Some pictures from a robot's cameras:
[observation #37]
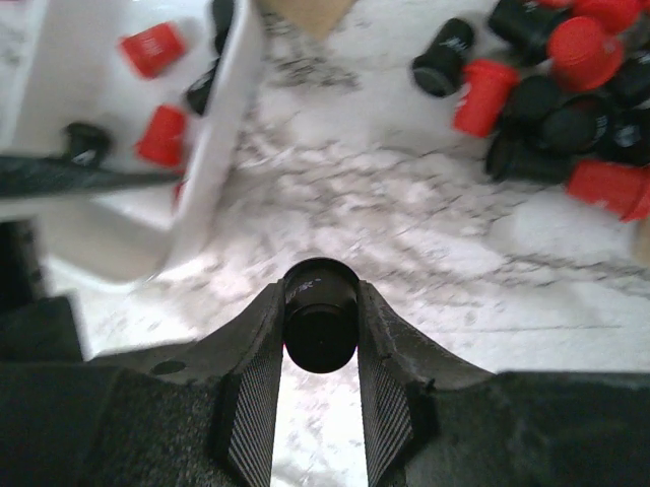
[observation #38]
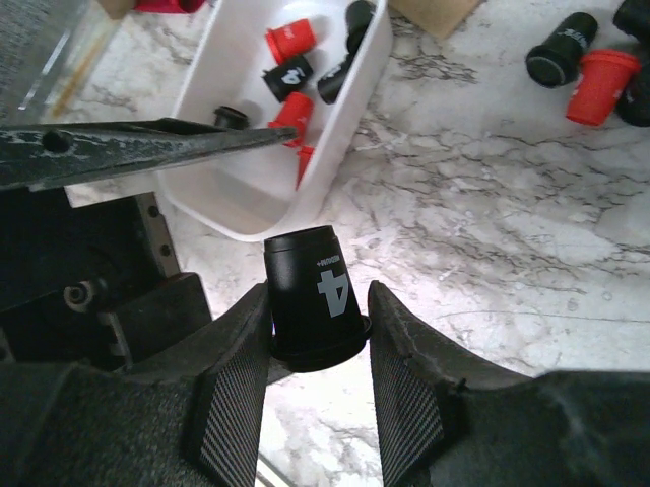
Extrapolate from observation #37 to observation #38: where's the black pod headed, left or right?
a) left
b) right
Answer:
b
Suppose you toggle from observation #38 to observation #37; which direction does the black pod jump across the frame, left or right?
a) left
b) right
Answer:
a
